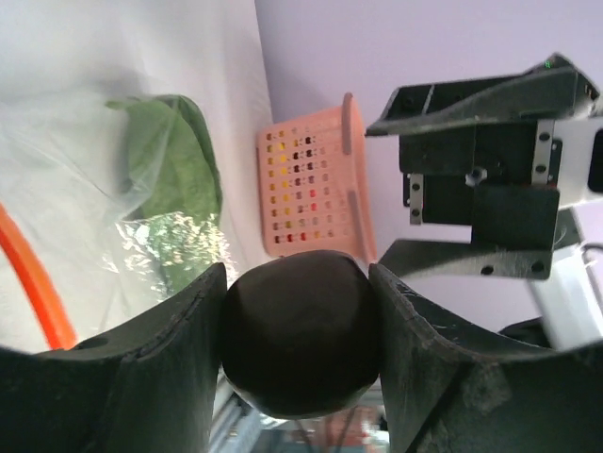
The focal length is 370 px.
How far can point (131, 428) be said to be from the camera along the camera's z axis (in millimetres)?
65

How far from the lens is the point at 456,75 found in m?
0.712

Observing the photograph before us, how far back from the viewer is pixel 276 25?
0.777m

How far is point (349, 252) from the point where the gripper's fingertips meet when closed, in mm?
420

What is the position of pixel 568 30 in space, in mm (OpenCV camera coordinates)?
(477, -354, 656)

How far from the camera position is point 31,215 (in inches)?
9.05

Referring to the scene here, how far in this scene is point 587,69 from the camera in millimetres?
655

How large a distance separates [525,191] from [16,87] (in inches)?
12.95

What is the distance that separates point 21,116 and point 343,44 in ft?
2.161

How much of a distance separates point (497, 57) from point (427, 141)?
1.917ft

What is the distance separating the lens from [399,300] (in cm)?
10.3

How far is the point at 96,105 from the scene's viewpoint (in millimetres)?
291

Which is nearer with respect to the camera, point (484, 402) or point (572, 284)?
point (484, 402)

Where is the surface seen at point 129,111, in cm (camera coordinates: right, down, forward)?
(-14.7, -9.7, 30.6)

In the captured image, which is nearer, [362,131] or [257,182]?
[257,182]

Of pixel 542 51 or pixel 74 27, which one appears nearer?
pixel 74 27

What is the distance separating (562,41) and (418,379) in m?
0.819

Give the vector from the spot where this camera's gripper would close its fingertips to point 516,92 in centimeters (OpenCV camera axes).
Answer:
(12.2, -9.4, 5.5)

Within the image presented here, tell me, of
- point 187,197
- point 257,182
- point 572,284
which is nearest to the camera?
point 187,197

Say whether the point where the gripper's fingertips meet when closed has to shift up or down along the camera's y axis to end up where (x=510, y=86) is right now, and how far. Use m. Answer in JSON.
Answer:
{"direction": "up", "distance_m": 0.098}

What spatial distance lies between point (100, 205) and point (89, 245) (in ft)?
0.111

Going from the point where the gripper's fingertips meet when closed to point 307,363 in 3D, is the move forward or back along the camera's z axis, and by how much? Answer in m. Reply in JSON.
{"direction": "back", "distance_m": 0.044}

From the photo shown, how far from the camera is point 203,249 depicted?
333mm

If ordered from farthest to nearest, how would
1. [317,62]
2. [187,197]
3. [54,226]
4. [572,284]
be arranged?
[317,62]
[572,284]
[187,197]
[54,226]

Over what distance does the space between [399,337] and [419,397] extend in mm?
18

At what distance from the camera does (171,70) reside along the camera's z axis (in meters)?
0.404

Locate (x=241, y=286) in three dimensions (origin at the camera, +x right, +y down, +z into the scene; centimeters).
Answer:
(-2.1, 2.0, 12.5)
